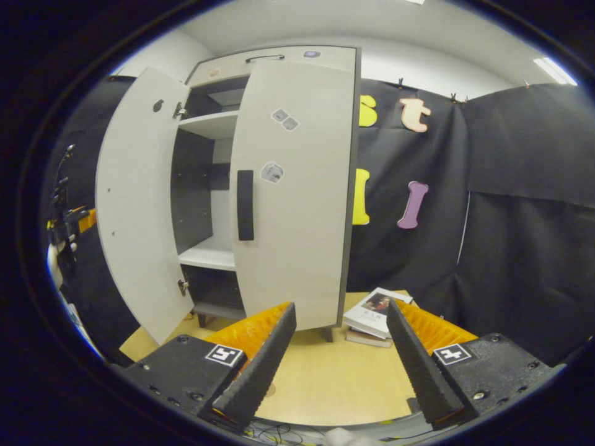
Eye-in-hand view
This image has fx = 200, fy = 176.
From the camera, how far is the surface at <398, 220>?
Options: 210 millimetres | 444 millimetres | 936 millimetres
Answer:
936 millimetres
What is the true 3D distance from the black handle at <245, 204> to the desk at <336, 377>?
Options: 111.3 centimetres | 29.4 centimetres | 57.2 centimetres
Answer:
57.2 centimetres
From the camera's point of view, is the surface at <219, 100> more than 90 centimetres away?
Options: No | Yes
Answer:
No
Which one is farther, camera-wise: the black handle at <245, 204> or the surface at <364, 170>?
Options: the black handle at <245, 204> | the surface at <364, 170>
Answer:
the surface at <364, 170>
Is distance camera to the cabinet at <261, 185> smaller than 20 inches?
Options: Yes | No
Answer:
Yes
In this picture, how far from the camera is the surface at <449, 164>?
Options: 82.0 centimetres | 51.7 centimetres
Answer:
82.0 centimetres
